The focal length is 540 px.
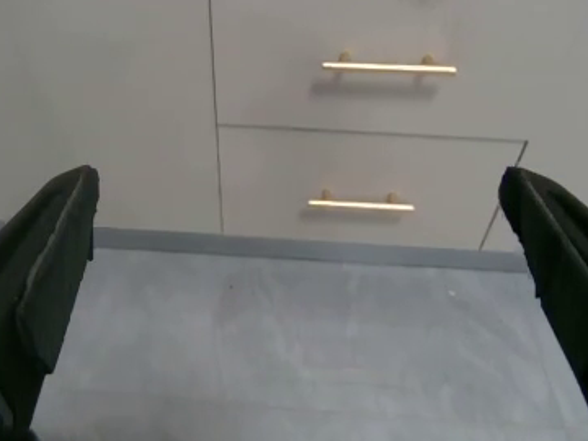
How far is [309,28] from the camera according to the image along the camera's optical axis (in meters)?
0.601

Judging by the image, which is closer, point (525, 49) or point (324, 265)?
point (525, 49)

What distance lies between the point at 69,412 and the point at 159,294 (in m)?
0.217

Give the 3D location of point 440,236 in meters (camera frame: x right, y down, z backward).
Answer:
(0.224, 0.023, -0.857)

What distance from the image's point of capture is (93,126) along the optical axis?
71.4 centimetres

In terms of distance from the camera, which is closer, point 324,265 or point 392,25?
point 392,25

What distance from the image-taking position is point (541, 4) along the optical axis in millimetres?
577

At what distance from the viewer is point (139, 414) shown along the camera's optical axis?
750mm

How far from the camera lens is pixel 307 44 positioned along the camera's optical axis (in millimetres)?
617

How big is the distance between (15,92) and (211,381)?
0.476 metres

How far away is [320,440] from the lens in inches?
29.89

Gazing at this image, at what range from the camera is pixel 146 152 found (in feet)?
2.449

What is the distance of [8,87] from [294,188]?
40.2 cm

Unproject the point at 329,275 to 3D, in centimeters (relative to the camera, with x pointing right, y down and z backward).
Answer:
(5.8, 9.2, -94.1)

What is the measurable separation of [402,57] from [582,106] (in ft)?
0.772

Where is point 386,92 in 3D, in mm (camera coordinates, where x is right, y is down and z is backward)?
(111, -156, -661)

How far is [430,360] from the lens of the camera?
33.78 inches

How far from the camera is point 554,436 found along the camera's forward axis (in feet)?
2.602

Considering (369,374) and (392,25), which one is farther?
(369,374)

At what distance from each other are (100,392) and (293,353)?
283 mm

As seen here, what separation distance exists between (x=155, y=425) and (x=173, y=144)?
38.1 centimetres
